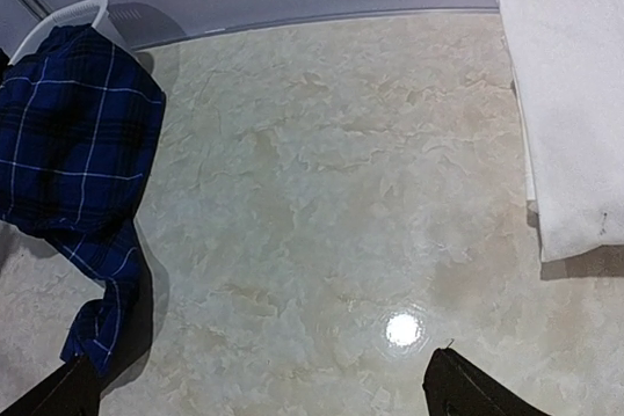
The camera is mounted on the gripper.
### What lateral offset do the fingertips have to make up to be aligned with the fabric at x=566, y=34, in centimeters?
right 24 cm

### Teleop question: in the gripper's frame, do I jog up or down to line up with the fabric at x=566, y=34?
up

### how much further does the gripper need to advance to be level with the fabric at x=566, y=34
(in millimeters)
195 mm

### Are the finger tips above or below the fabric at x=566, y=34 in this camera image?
below

